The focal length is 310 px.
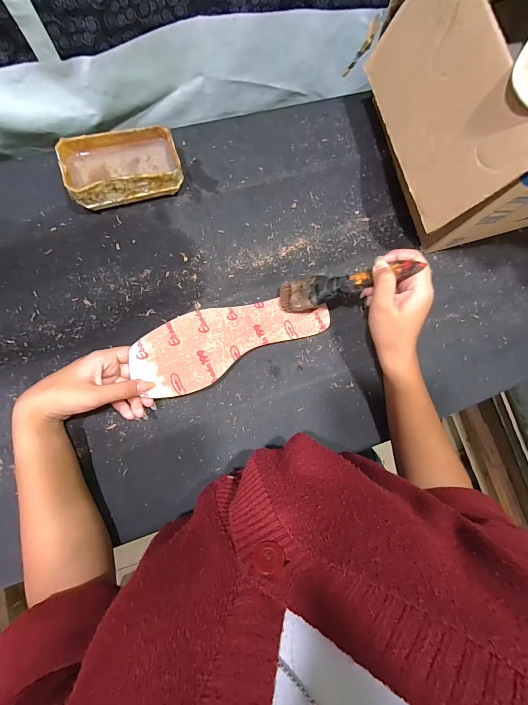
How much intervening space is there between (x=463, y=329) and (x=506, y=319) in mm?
70

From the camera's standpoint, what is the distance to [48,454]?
0.951 feet

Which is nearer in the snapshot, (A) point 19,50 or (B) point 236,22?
(A) point 19,50

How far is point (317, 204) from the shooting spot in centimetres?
43.8

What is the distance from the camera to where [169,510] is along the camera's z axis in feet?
1.141

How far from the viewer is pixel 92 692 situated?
161 mm

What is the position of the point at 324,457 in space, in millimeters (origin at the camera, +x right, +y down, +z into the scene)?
(52, 90, 264)

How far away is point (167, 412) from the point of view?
0.362 metres

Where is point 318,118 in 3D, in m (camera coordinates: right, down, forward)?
(0.076, -0.326, 0.432)

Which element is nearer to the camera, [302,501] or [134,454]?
[302,501]

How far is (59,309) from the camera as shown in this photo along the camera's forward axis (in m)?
0.391

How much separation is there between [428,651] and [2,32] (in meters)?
0.735

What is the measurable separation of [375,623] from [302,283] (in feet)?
0.990

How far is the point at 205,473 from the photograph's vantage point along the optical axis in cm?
35.6

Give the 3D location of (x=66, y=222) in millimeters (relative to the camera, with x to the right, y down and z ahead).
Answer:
(-236, -156, 370)

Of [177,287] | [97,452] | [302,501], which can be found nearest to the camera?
[302,501]

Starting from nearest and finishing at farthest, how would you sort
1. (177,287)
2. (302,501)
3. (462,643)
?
(462,643), (302,501), (177,287)

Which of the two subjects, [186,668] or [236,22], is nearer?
[186,668]

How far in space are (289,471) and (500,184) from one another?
1.069ft

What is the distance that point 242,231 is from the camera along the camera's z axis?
0.420 metres

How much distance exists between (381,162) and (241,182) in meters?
0.209

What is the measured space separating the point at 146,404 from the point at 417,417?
0.292 meters

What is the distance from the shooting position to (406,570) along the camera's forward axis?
171 mm
